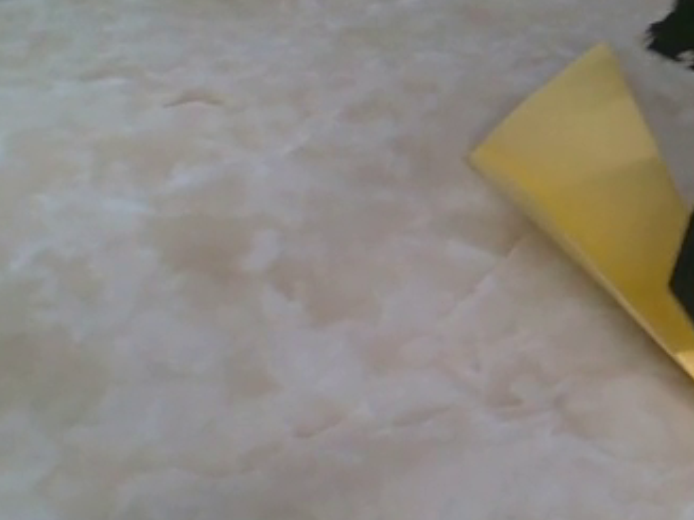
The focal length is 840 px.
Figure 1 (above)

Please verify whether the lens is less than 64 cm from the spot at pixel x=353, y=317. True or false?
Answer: true
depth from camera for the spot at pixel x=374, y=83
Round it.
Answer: The scene depth at the spot at pixel x=374, y=83 is 44 cm.
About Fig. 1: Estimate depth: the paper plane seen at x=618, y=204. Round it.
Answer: The picture puts the paper plane seen at x=618, y=204 at a depth of 34 cm.
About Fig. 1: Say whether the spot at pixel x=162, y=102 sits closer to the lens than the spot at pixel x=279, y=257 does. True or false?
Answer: false
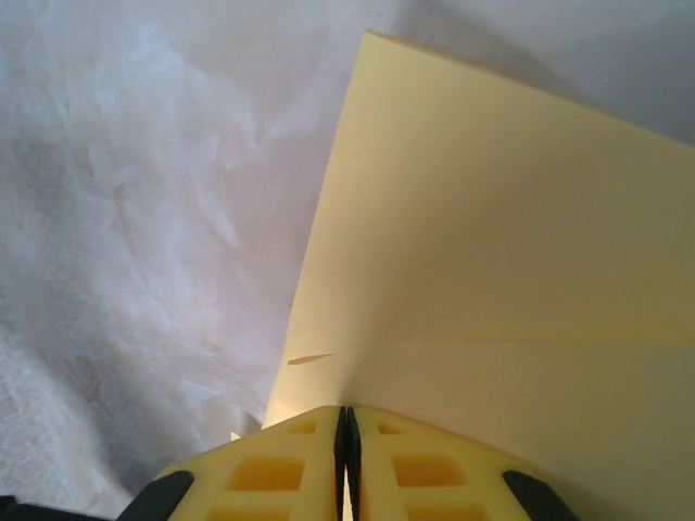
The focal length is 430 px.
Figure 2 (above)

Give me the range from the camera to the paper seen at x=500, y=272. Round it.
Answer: Measured from the camera, the paper seen at x=500, y=272 is 7 cm away.
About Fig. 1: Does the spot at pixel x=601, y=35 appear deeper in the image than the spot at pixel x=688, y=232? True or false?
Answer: true
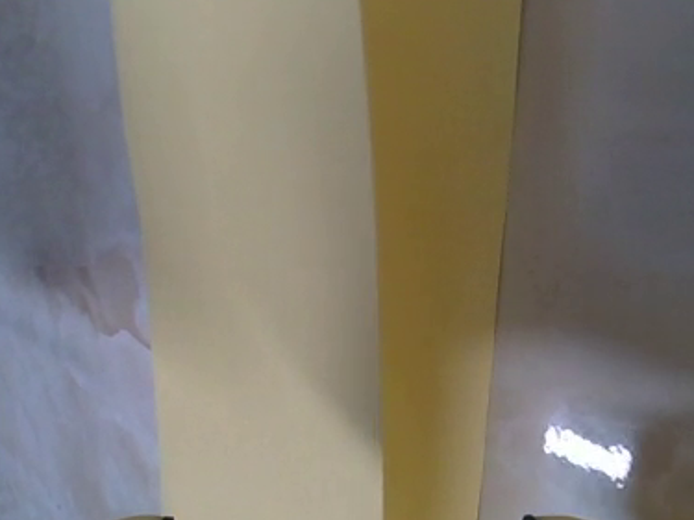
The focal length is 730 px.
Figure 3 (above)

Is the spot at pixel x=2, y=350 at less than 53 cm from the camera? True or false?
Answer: true
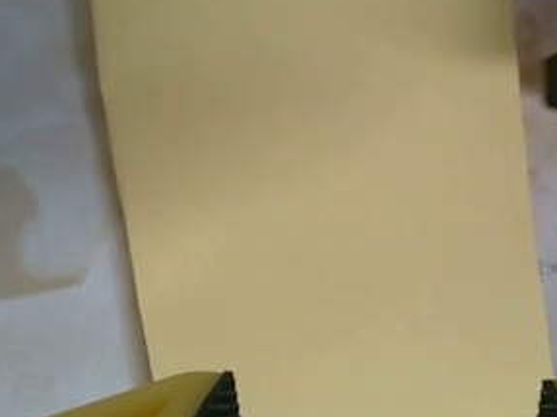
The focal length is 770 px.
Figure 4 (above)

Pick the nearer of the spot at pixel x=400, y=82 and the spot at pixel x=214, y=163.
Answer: In this photo, of the spot at pixel x=400, y=82 and the spot at pixel x=214, y=163, the one closer to the camera is the spot at pixel x=214, y=163.
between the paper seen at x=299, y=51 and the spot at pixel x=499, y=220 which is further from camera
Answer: Ranking the paper seen at x=299, y=51 and the spot at pixel x=499, y=220 by depth, the farther comes out as the spot at pixel x=499, y=220.
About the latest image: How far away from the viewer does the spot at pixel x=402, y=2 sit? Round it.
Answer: The spot at pixel x=402, y=2 lies at roughly 18 cm from the camera.
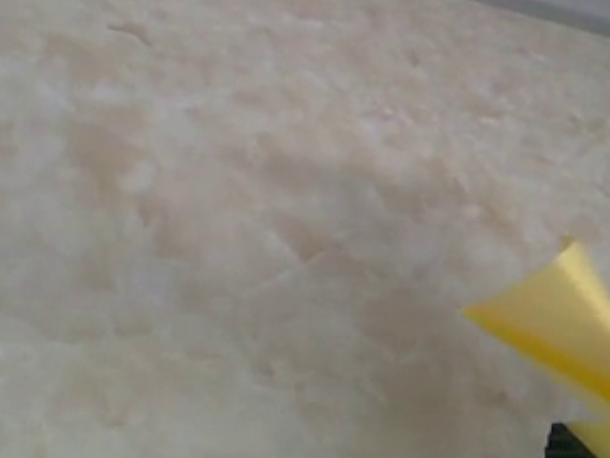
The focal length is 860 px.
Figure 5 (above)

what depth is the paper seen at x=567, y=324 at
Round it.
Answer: The scene depth at the paper seen at x=567, y=324 is 37 cm.
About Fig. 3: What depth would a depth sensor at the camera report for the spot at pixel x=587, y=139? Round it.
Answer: The picture puts the spot at pixel x=587, y=139 at a depth of 9 cm.
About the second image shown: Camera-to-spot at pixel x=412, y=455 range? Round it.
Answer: The picture puts the spot at pixel x=412, y=455 at a depth of 7 cm.
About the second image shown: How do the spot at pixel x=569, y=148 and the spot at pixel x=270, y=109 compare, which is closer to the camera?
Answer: Out of the spot at pixel x=569, y=148 and the spot at pixel x=270, y=109, closest to the camera is the spot at pixel x=569, y=148.
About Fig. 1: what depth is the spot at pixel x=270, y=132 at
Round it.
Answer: The depth of the spot at pixel x=270, y=132 is 42 cm.
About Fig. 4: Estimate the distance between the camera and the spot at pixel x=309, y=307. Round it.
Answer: Seen from the camera, the spot at pixel x=309, y=307 lies at a depth of 18 cm.
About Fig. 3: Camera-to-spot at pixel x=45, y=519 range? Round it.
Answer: Seen from the camera, the spot at pixel x=45, y=519 lies at a depth of 30 cm.
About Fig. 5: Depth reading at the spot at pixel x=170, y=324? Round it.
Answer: From the lens, the spot at pixel x=170, y=324 is about 43 cm away.
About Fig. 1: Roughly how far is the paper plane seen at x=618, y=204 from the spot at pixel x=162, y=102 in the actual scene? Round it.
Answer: distance from the paper plane seen at x=618, y=204 to the spot at pixel x=162, y=102 is roughly 23 cm
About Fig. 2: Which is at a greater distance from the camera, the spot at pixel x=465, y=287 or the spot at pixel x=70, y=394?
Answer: When the spot at pixel x=465, y=287 and the spot at pixel x=70, y=394 are compared by camera distance, the farther is the spot at pixel x=70, y=394.
